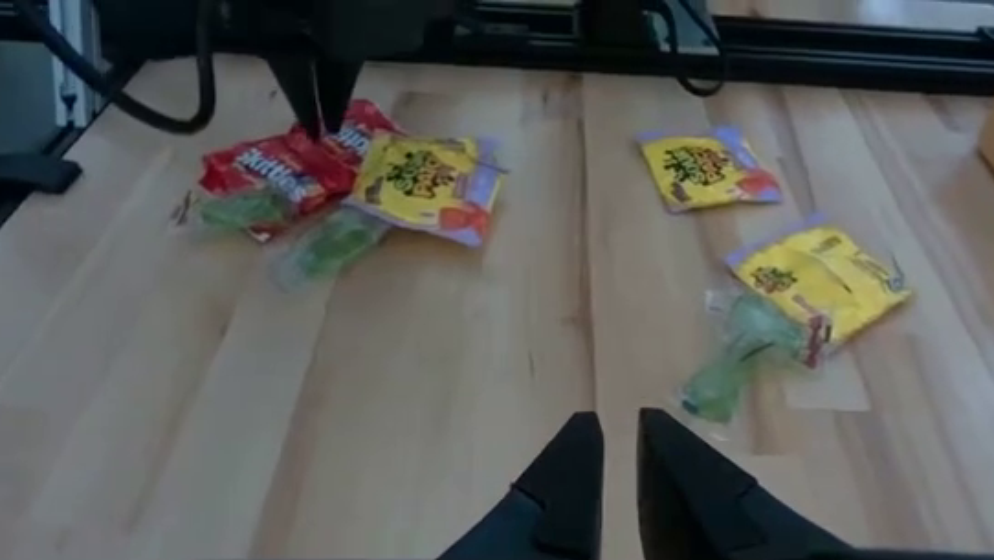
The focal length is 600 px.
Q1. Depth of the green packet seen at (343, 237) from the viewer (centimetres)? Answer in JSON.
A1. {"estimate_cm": 33.7}

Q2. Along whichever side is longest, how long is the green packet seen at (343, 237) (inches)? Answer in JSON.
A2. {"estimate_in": 2.4}

